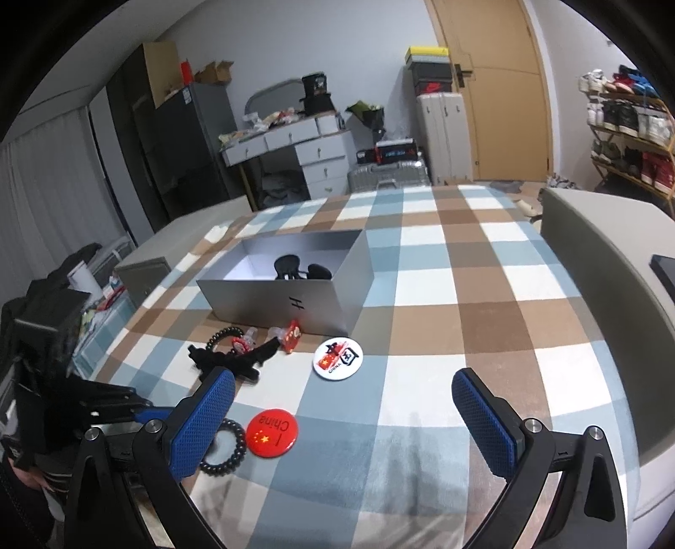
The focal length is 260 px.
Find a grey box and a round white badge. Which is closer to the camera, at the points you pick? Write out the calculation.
Grey box: pixel (240, 288), depth ≈ 24.9 cm
Round white badge: pixel (338, 357), depth ≈ 21.3 cm
Compare the depths: 21.3 < 24.9
Closer: round white badge
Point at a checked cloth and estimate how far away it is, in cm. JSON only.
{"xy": [385, 466], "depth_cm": 13.8}
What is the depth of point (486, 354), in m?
0.185
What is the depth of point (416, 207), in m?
0.457
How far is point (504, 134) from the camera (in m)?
1.537
